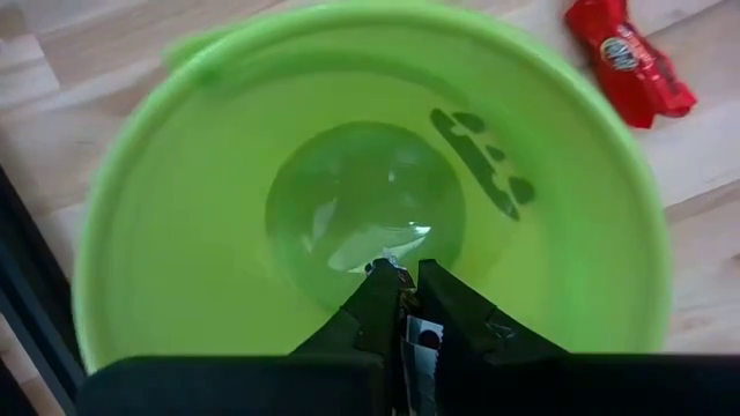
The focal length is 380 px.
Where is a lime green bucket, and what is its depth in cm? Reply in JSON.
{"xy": [355, 132], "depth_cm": 18.9}
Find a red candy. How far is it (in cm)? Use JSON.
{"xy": [643, 88], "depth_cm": 18.8}
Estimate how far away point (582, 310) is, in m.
0.119
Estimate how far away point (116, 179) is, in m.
0.086
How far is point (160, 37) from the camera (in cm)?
18.6
